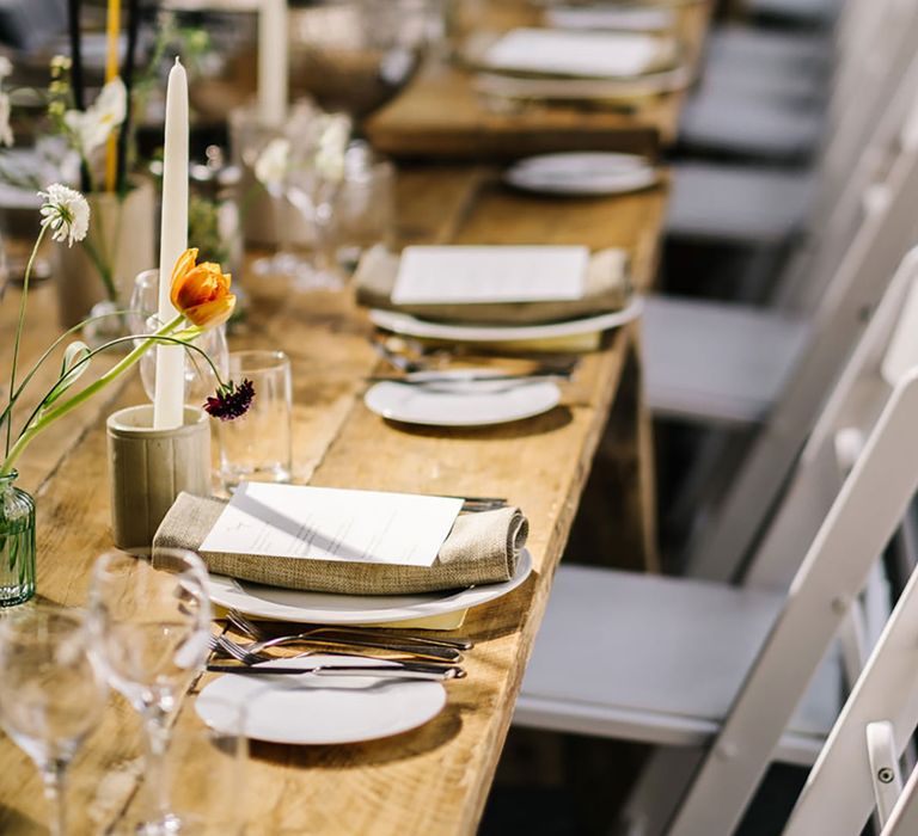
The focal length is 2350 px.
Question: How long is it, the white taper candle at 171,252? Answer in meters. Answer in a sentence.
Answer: It's 0.29 m long.

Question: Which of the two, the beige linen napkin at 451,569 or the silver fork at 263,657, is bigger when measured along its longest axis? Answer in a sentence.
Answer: The beige linen napkin wins.

